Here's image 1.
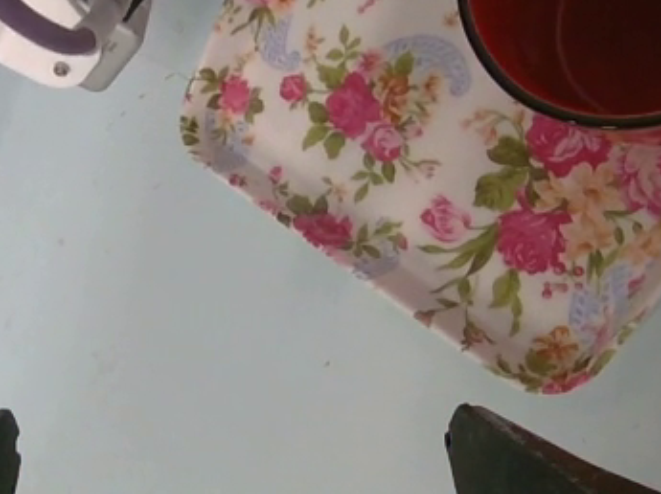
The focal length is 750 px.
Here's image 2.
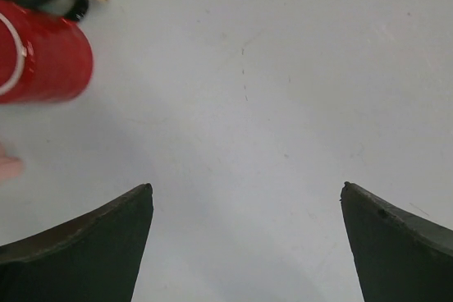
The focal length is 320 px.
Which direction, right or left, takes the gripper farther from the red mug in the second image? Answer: right
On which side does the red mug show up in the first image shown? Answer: right
